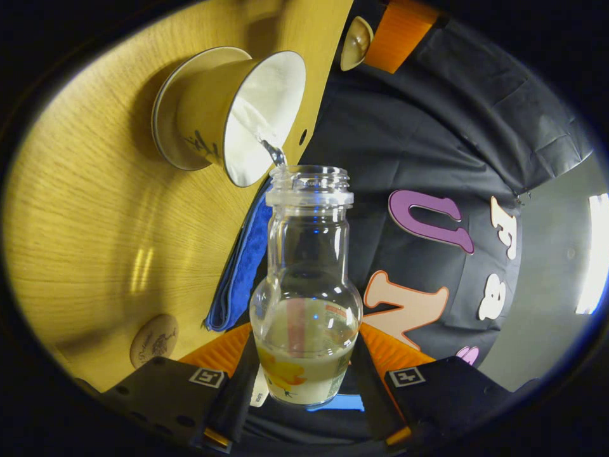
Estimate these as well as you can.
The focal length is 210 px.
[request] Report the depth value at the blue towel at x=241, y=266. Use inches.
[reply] 14.0 in.
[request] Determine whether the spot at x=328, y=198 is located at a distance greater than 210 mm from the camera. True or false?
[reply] False.
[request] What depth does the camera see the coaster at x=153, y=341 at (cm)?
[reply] 12.7 cm.
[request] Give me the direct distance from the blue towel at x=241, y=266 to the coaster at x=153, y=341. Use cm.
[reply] 23.5 cm.
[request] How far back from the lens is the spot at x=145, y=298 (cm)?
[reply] 14.4 cm.
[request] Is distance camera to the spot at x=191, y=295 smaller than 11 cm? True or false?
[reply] False.
